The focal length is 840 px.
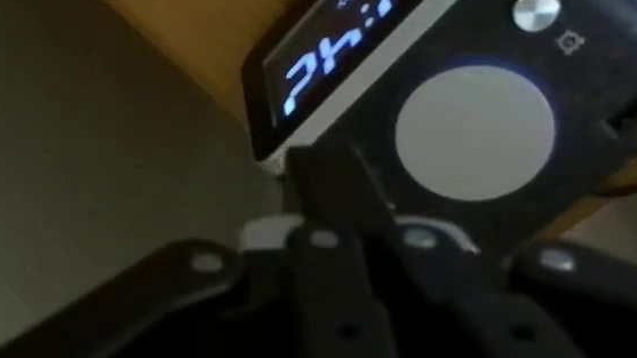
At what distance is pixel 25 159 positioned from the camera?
555 millimetres

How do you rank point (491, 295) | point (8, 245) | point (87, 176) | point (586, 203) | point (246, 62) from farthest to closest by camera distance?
1. point (87, 176)
2. point (8, 245)
3. point (586, 203)
4. point (246, 62)
5. point (491, 295)

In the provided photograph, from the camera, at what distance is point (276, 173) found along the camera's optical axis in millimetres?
237

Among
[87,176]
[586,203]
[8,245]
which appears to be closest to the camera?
[586,203]

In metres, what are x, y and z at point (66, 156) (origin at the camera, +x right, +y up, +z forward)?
(-0.182, 0.016, 0.590)

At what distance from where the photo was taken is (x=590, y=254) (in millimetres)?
130

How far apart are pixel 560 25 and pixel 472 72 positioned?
0.023 m

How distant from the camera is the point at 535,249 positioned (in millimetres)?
132

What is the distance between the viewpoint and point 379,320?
0.104m

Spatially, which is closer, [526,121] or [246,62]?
[526,121]

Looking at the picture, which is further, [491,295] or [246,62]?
[246,62]

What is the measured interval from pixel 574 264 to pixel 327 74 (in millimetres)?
121

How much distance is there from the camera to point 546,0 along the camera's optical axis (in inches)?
8.27

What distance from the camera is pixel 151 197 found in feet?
2.100

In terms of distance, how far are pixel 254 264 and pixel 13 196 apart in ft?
1.446

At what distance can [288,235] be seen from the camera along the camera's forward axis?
132 millimetres

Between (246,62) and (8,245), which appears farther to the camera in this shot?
(8,245)

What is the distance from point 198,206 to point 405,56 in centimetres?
48.2

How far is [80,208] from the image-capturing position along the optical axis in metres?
0.572

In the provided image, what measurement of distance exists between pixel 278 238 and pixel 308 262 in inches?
0.61

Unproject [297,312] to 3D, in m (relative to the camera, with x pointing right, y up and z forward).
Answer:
(-0.003, -0.016, 0.106)

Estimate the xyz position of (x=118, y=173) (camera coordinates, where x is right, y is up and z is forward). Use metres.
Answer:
(-0.152, 0.004, 0.627)
